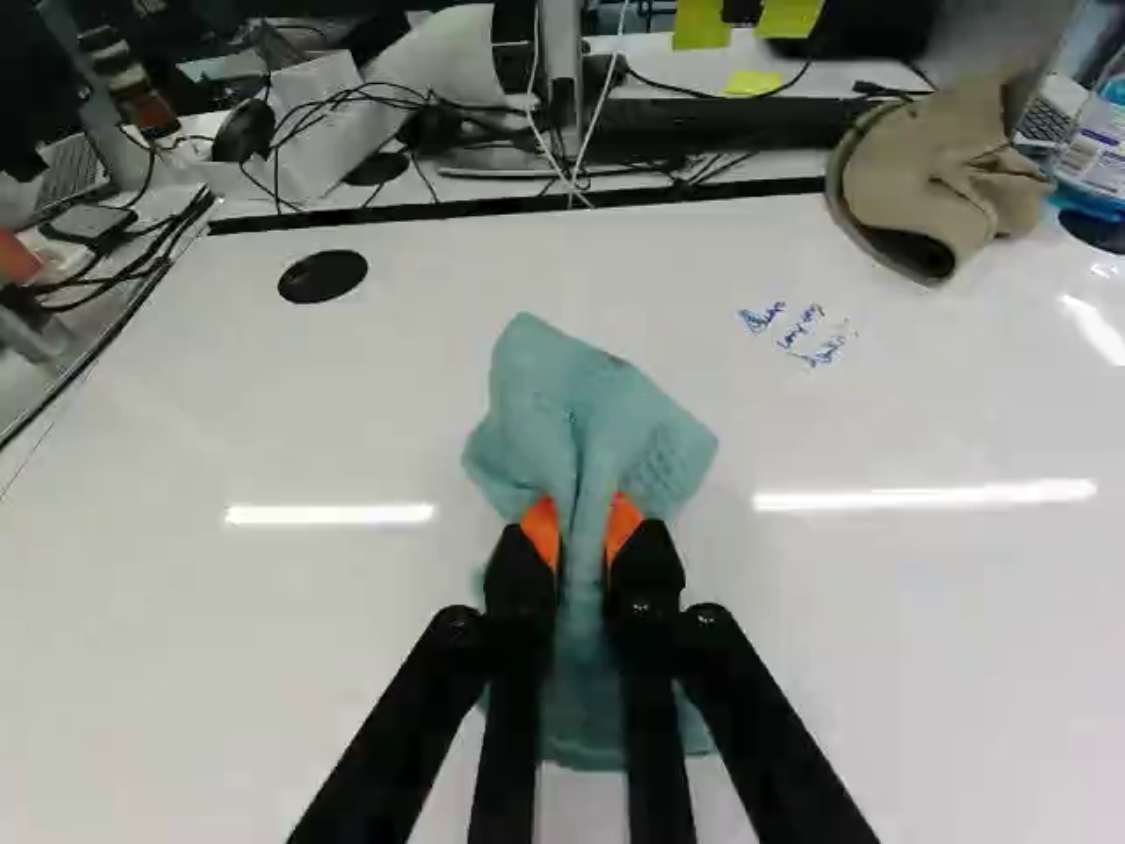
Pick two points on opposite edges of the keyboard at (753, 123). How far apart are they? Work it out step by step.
Real span ~ 31.5 cm
Edge pixels: (597, 129), (855, 120)
Span in the image = sqrt((855 - 597)**2 + (129 - 120)**2) = 258 px
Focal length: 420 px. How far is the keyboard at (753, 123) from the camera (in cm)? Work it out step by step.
Depth = focal length * real span / span in the image = 420 * 31.5 / 258 = 51.3 cm
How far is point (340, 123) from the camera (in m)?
0.516
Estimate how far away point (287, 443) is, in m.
0.310
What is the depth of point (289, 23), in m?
0.525
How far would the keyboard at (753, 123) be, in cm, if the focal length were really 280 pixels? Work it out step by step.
Depth = focal length * real span / span in the image = 280 * 31.5 / 258 = 34.2 cm
